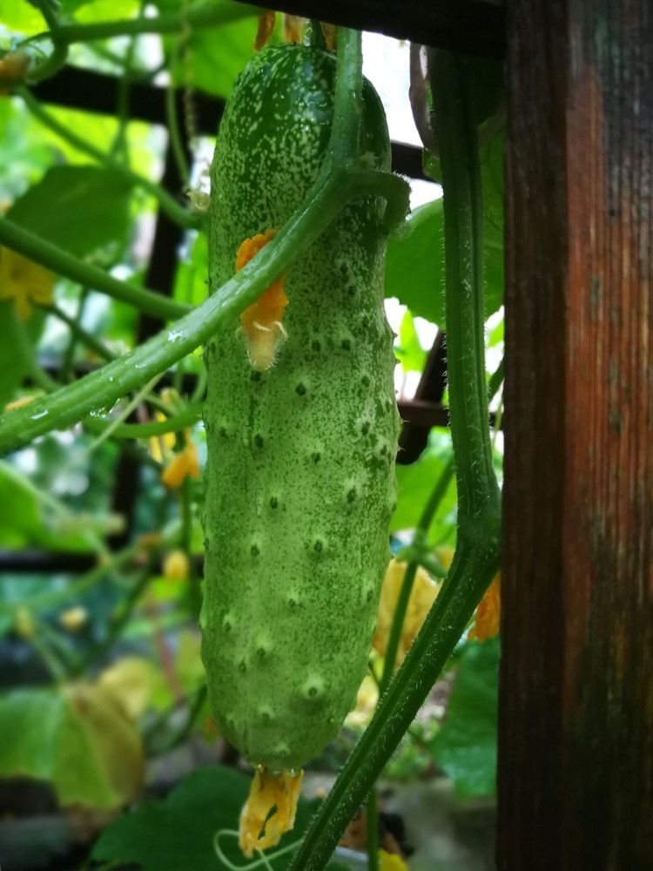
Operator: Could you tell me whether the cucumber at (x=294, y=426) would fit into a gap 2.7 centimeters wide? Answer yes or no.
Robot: no
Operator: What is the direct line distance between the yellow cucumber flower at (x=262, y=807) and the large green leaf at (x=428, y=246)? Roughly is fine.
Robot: Close to 14 centimeters.
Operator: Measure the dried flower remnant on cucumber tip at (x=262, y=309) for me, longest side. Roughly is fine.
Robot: 3 centimeters end to end.
